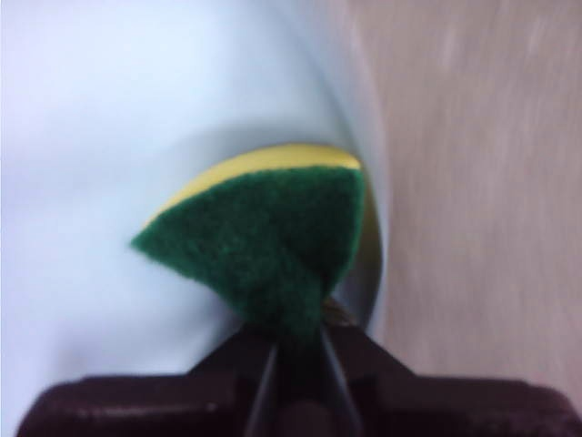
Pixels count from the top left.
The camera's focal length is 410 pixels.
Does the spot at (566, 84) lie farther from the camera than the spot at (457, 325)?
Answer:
Yes.
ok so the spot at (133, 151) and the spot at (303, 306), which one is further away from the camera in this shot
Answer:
The spot at (133, 151).
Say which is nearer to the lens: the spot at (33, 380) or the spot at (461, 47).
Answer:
The spot at (33, 380).
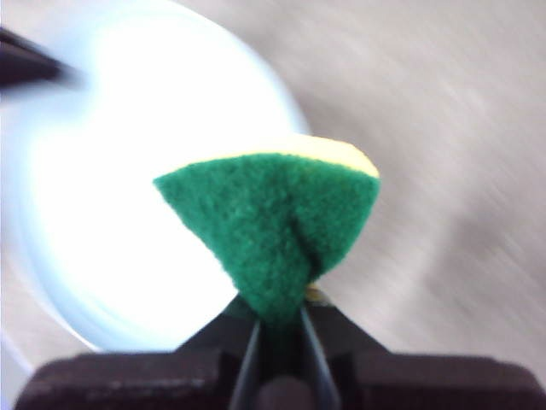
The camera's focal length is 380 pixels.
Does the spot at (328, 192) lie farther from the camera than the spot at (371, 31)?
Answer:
No.
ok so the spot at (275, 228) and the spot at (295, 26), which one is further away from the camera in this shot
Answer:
The spot at (295, 26).
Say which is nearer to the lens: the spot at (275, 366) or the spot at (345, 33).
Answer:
The spot at (275, 366).
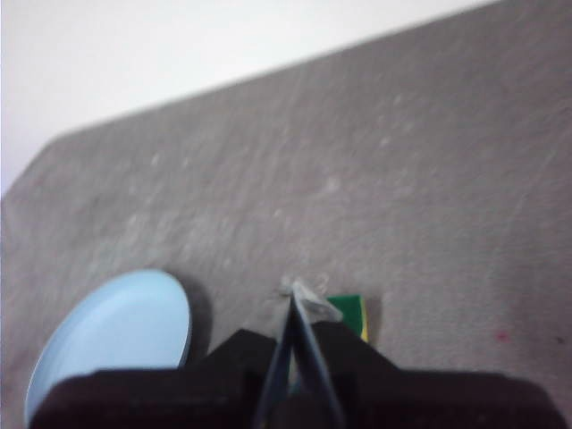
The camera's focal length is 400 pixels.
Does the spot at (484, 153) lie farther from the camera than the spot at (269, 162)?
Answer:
No.
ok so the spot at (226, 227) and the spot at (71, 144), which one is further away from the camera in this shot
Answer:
The spot at (71, 144).
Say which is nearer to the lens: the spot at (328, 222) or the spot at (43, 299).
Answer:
The spot at (328, 222).
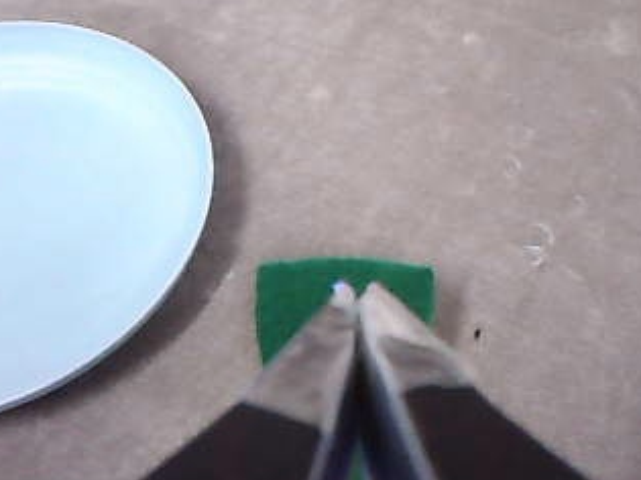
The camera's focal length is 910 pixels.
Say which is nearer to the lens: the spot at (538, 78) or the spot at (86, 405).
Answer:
The spot at (86, 405).
